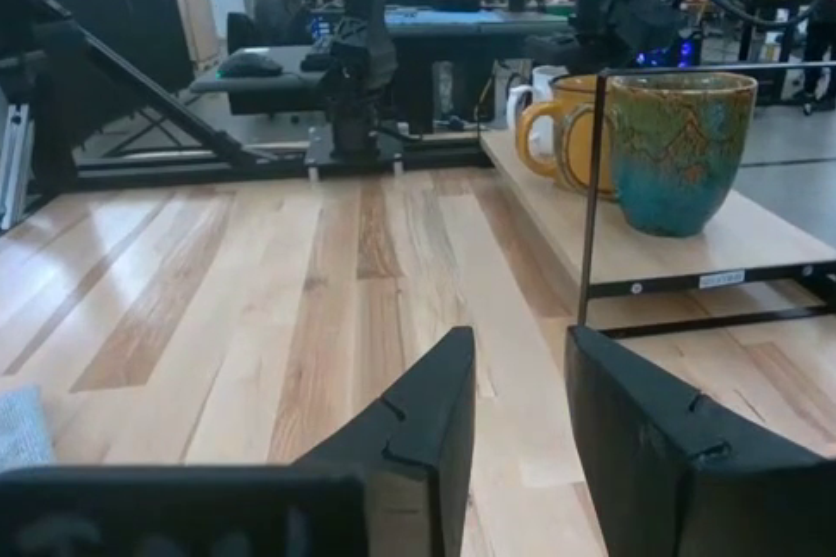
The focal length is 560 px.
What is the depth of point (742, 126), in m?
0.39
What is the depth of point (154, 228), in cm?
58.6
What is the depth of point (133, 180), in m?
0.70
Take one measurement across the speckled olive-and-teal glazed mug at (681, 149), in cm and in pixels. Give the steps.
Actual size ≈ 12.2 cm
Edges: (681, 75), (681, 237)
Size in the image = 237 − 75 = 162 px
